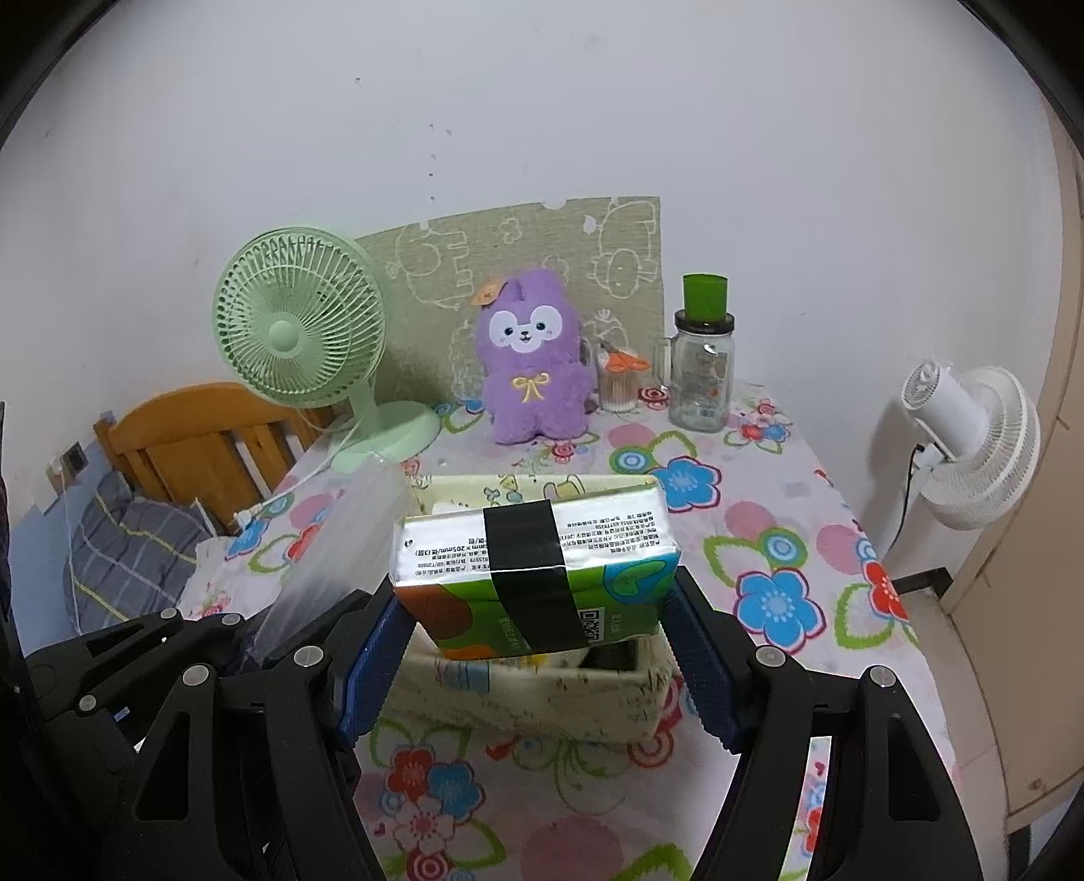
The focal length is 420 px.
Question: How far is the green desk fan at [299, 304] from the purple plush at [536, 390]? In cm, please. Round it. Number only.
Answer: 29

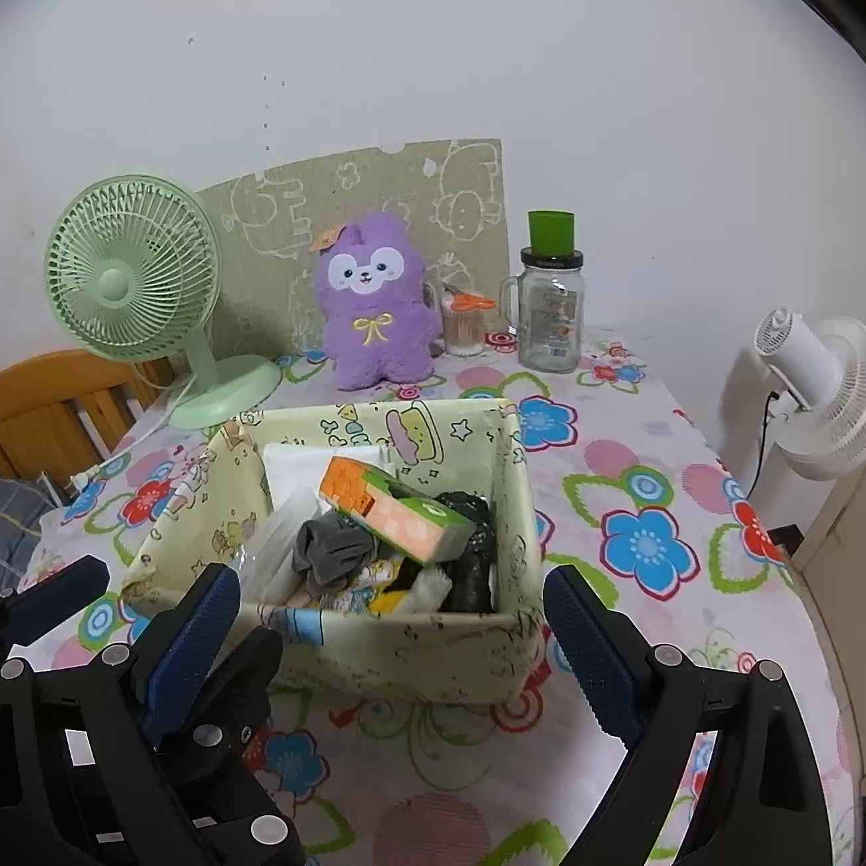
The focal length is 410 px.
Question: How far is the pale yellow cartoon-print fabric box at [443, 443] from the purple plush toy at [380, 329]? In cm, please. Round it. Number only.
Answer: 23

